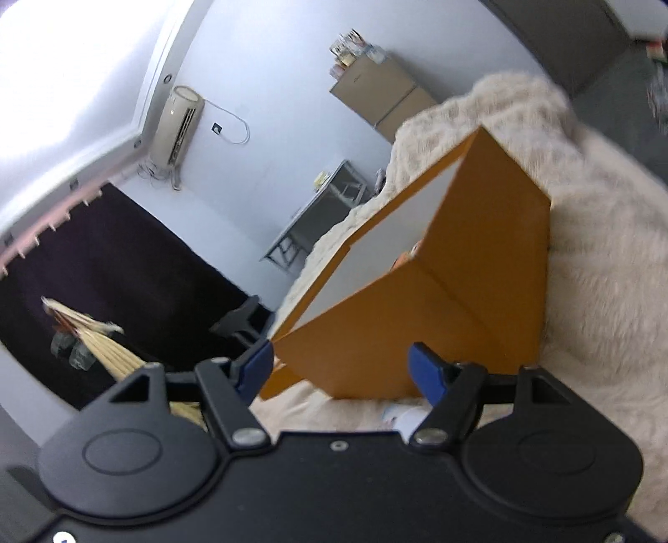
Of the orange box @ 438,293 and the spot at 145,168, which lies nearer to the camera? orange box @ 438,293
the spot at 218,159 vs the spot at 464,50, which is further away spot at 218,159
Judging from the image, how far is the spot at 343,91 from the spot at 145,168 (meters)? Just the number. 2.24
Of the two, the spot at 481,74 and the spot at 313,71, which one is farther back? spot at 313,71
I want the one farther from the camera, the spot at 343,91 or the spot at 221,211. spot at 221,211
